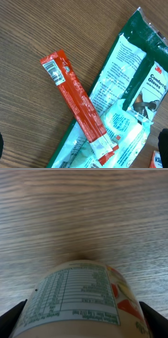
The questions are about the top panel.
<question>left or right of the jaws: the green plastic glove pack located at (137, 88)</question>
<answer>Looks like right.</answer>
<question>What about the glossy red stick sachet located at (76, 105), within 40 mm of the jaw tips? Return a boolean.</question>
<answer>False</answer>
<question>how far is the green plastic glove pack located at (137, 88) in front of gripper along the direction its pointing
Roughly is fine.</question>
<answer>It's 5 in.</answer>
